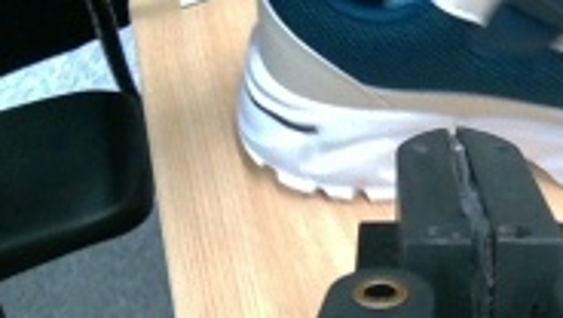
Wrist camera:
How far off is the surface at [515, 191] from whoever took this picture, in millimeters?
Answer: 77
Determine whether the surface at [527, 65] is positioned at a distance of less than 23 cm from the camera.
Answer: Yes
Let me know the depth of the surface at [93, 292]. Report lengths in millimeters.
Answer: 1103
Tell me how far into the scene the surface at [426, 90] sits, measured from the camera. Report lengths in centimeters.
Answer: 19
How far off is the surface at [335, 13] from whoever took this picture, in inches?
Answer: 7
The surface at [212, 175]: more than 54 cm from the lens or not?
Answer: No
